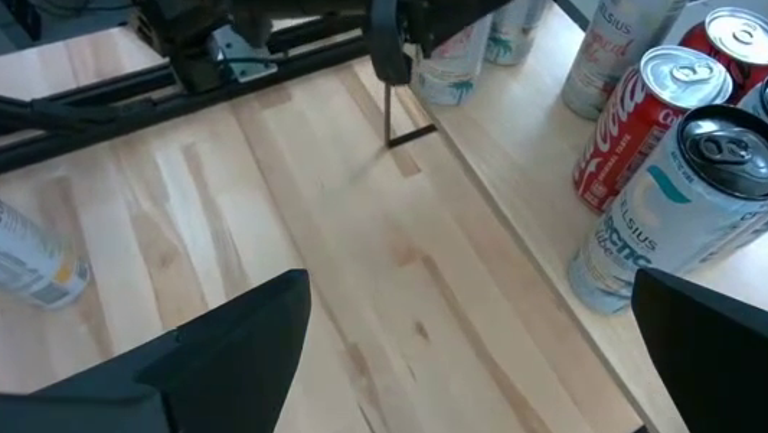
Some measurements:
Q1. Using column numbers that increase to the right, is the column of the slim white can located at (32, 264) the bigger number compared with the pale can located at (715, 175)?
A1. no

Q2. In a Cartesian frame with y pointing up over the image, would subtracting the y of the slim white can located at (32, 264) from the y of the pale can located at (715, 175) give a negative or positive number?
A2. positive

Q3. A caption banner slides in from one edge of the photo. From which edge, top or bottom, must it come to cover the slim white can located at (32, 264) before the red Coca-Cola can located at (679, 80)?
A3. bottom

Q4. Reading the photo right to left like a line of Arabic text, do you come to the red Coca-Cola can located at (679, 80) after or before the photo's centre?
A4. before

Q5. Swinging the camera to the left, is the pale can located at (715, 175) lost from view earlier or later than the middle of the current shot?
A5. earlier

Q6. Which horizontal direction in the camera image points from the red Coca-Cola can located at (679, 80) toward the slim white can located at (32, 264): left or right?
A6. left

